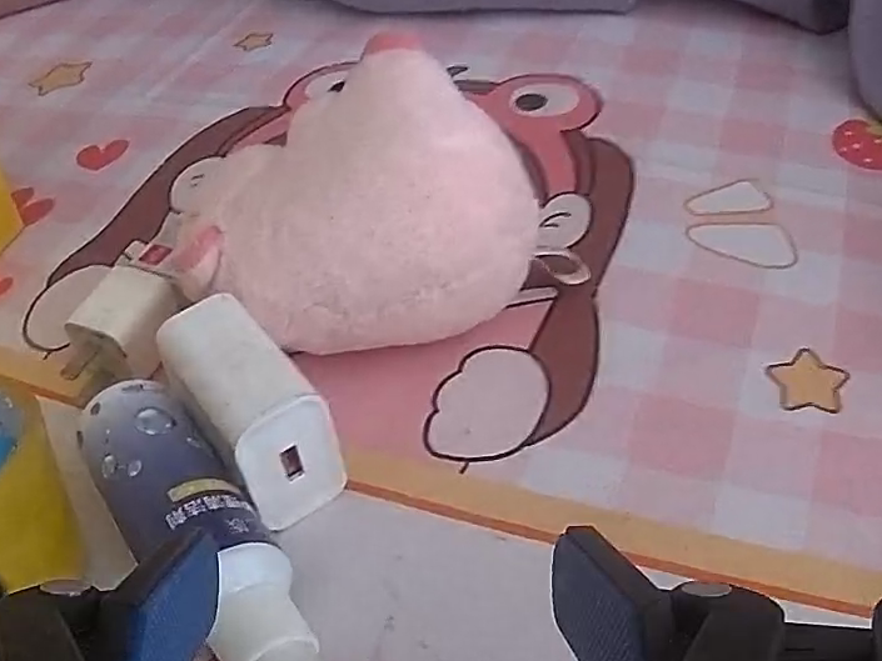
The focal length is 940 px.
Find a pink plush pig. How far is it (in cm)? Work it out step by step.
Pixel: (392, 223)
Endpoints: (285, 138), (444, 338)
Size in pixels = sqrt((444 - 285)**2 + (338 - 138)**2) = 256 px
Physical size ~ 7.5 cm
Depth = focal length * physical size / size in pixels = 940 * 7.5 / 256 = 27.5 cm
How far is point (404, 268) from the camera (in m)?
0.256
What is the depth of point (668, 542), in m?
0.231
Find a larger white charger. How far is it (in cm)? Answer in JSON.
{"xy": [245, 391], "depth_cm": 23.4}
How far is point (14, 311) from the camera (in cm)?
34.0
